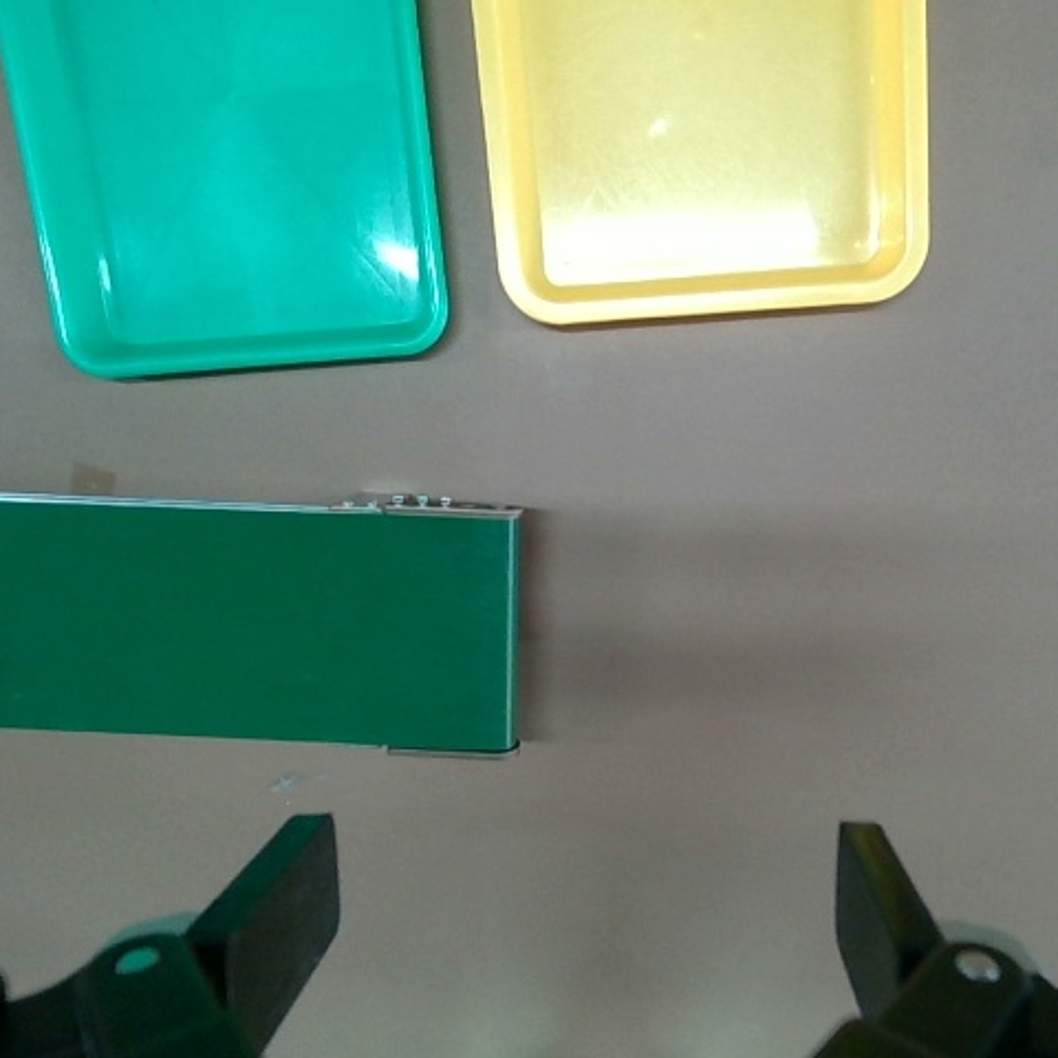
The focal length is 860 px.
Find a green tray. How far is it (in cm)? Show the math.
Location: (225, 186)
Opposite edges: (30, 192), (432, 161)
Size in the image = √((432 - 30)² + (192 - 161)²) = 403 px
Physical size ≈ 24.9 cm
Depth = focal length × physical size / size in the image = 860 × 24.9 / 403 = 53.1 cm
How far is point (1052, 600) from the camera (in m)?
0.58
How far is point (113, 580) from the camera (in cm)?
52.0
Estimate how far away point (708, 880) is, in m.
0.63
